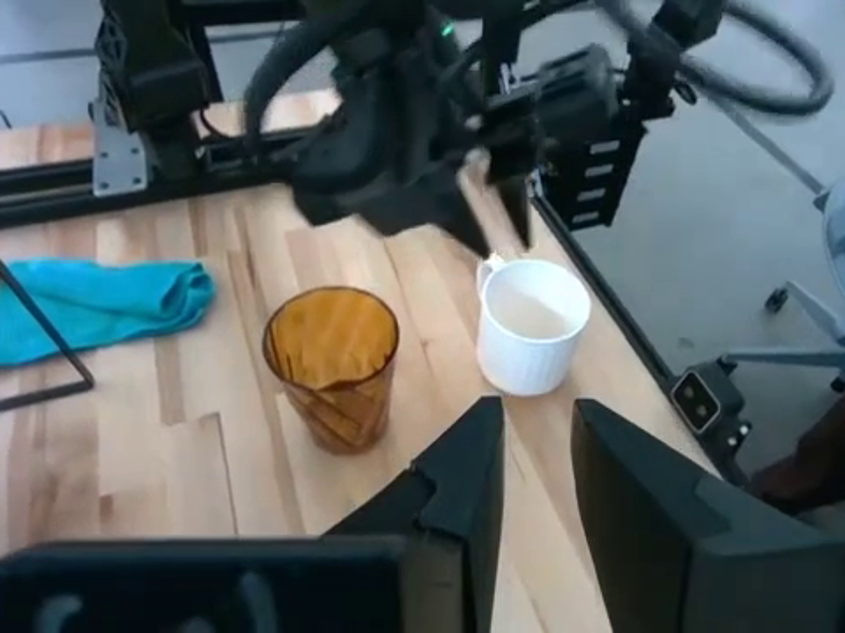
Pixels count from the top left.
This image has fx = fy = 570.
Tell me which way, left or right, the TCP should go for the amber tumbler.
A: left
B: right
A
how far is the amber tumbler in front of gripper along the direction its pointing
A: 43.0 in
B: 78.9 in
C: 12.8 in
D: 23.4 in
C
